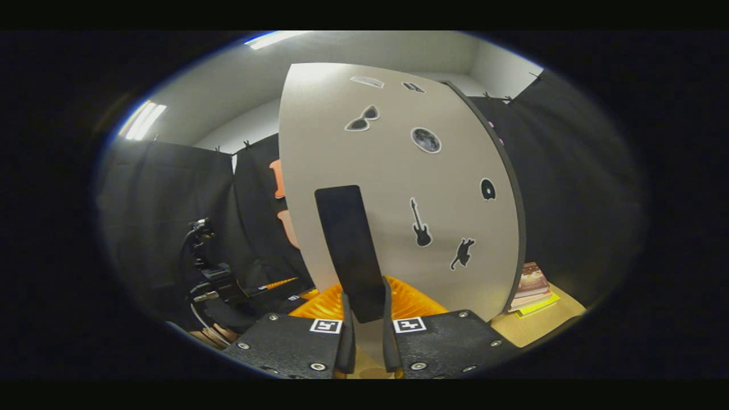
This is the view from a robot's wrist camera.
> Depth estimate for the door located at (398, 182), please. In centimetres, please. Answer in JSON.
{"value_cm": 16.5}
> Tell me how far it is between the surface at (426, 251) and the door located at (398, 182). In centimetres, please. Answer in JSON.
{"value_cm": 7.9}
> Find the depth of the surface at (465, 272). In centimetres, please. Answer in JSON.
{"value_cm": 16.7}
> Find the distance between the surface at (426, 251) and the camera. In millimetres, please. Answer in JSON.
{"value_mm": 162}
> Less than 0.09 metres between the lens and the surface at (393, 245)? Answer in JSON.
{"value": false}
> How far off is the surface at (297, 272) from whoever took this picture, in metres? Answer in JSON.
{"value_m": 0.851}
